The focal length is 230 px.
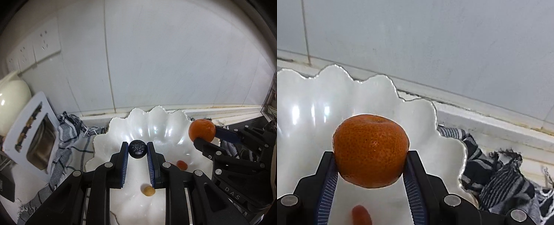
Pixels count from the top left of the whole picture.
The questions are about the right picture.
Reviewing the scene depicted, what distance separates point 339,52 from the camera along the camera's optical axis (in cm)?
27.2

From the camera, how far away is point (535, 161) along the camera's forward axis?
0.998ft

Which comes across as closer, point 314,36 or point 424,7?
point 424,7

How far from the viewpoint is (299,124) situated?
24.7 cm

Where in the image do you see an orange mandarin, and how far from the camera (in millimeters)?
(371, 150), 101 millimeters

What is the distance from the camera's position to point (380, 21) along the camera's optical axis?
23.3cm

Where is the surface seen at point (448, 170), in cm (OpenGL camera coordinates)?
(3.3, -5.6, -21.5)

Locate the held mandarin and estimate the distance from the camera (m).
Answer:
(362, 218), 0.195 m

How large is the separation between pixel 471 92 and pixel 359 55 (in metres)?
0.144

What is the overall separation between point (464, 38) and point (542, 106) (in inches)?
5.42

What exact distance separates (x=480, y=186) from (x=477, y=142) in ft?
0.227

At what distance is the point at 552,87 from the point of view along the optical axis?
0.241m

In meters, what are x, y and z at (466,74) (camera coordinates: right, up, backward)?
(0.060, 0.043, -0.258)

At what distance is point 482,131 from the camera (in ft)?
0.961

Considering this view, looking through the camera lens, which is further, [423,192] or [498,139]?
[498,139]

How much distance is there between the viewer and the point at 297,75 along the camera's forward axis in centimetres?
24.4

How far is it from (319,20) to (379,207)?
0.226 metres

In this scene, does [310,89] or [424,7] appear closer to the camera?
[424,7]

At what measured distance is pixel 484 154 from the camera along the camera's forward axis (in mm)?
288
